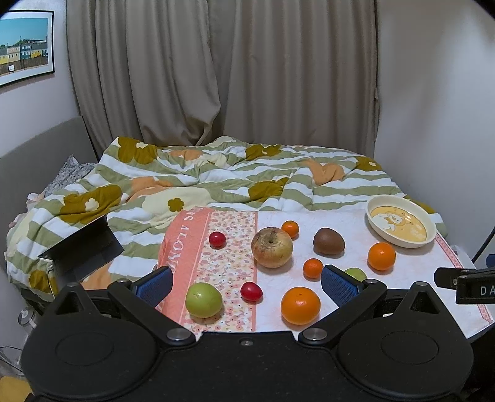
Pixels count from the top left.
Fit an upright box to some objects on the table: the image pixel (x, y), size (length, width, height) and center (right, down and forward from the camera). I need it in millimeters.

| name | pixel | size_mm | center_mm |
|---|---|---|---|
| orange fruit | [299, 305] | [50, 49, 48] | [74, 157, 299] |
| green apple | [203, 300] | [46, 46, 49] | [-63, 153, 311] |
| red radish | [250, 291] | [33, 23, 25] | [6, 146, 342] |
| yellow onion | [272, 247] | [66, 53, 59] | [41, 91, 393] |
| brown kiwi | [327, 241] | [60, 41, 37] | [157, 82, 423] |
| red radish | [217, 239] | [31, 19, 22] | [-59, 79, 450] |

